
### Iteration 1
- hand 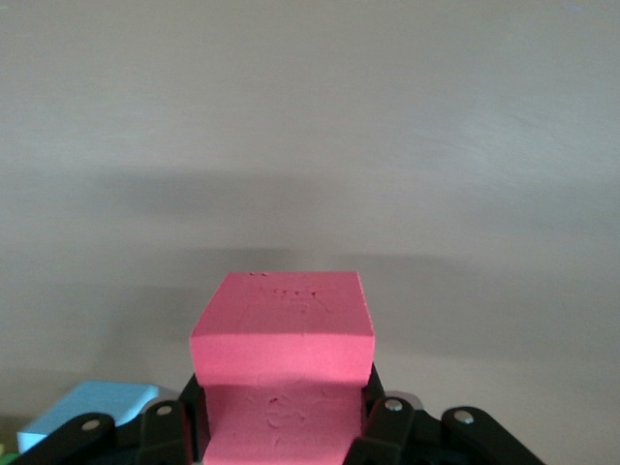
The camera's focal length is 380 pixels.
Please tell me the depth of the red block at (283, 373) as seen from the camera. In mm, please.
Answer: about 125 mm

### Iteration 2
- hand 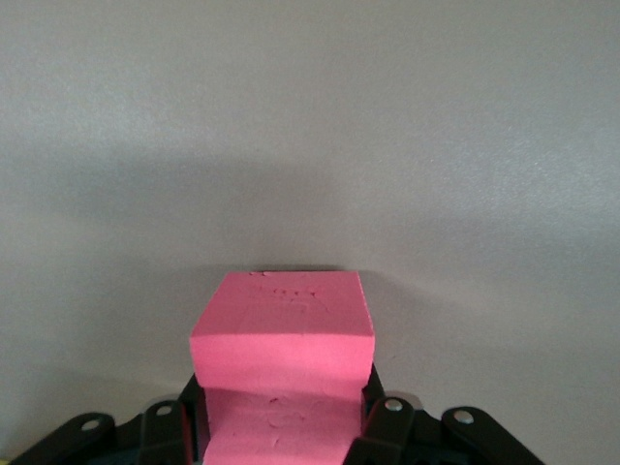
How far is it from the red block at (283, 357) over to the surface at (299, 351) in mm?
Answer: about 5 mm
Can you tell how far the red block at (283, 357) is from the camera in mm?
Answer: about 123 mm

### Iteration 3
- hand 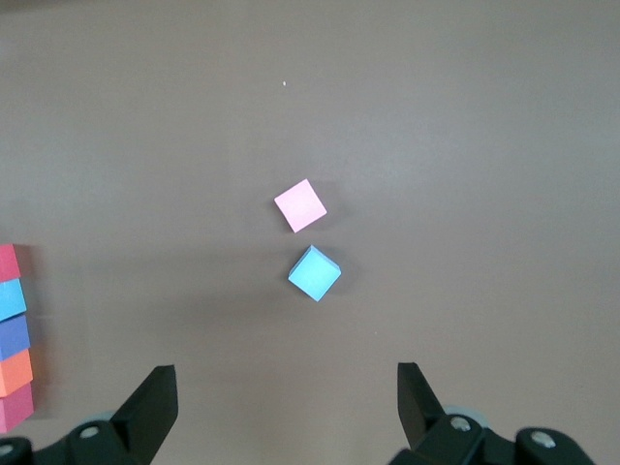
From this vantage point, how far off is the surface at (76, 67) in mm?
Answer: about 616 mm
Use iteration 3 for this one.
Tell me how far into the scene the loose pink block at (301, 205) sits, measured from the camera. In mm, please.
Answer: about 578 mm
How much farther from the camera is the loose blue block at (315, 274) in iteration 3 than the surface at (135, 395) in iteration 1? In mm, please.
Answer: 316 mm
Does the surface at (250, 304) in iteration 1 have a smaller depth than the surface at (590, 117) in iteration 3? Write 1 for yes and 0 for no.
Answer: 1
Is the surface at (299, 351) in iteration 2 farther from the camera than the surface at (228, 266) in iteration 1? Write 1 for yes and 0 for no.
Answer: 0
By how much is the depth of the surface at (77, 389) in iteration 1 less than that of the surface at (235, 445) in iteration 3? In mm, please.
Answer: 404 mm
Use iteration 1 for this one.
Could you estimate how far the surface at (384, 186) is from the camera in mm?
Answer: about 250 mm
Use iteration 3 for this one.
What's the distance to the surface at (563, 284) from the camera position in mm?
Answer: about 640 mm
